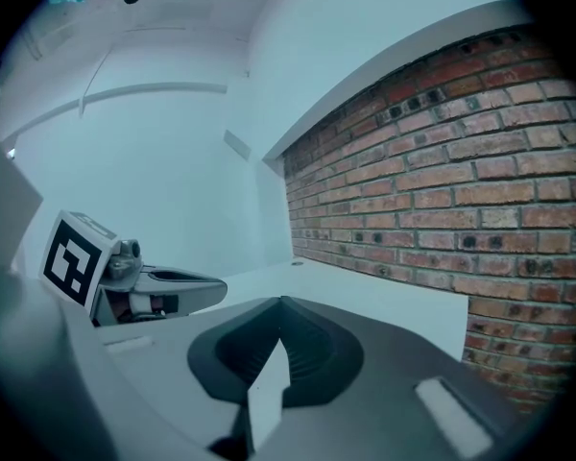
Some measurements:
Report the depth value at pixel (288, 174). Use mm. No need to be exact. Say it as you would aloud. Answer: eight hundred seventy-nine millimetres
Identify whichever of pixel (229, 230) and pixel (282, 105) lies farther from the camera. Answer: pixel (229, 230)
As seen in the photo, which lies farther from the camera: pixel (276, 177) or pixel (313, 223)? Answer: pixel (276, 177)
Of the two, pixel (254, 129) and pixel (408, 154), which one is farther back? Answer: pixel (254, 129)
